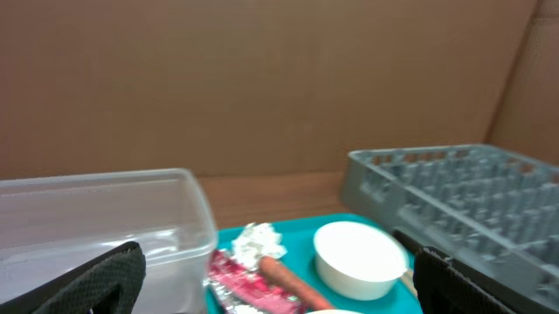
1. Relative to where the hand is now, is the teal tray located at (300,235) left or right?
right
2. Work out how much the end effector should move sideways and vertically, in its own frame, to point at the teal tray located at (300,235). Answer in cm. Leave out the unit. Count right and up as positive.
(3.3, -25.2)
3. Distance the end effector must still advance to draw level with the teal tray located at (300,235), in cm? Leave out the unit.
29.8
